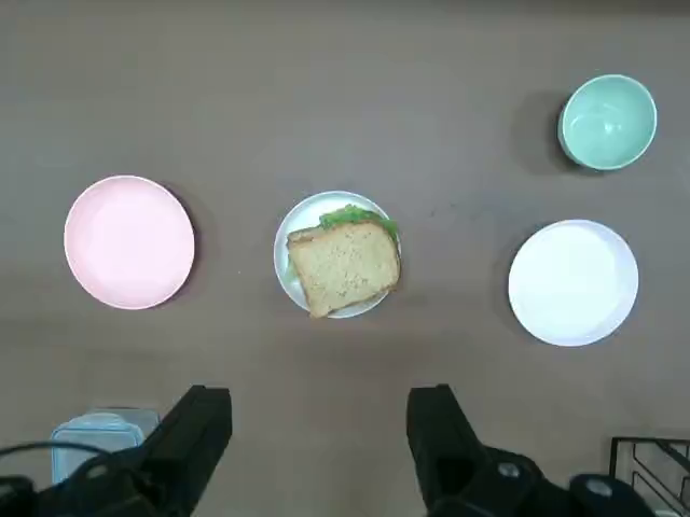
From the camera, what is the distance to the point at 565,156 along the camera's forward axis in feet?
1.950

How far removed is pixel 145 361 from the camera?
0.660 meters

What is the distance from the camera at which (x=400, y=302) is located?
0.628 m

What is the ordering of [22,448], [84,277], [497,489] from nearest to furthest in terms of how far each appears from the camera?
1. [497,489]
2. [84,277]
3. [22,448]

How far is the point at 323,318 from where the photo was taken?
637mm

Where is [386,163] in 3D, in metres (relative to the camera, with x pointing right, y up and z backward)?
(0.056, 0.146, -0.609)

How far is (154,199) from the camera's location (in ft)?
2.043

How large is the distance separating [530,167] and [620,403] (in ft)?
1.259

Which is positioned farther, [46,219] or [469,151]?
[46,219]

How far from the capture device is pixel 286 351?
0.646 metres

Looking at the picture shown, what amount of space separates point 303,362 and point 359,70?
0.443 metres

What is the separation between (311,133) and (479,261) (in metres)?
0.311

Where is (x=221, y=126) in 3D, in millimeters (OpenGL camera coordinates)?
(-188, 202, -615)

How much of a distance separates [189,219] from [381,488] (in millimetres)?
518

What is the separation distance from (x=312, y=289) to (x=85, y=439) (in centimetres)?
40.0

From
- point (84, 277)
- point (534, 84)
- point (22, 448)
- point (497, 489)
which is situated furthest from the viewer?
point (22, 448)

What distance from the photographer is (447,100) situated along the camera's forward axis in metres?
0.595

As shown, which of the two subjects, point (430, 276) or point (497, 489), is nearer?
point (497, 489)

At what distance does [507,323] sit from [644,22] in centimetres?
45.9

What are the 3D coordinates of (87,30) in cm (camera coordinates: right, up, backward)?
(-38.4, 34.3, -61.0)

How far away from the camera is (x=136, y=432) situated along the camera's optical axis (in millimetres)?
599

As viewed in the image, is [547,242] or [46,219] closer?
[547,242]

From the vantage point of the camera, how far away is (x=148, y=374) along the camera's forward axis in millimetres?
662
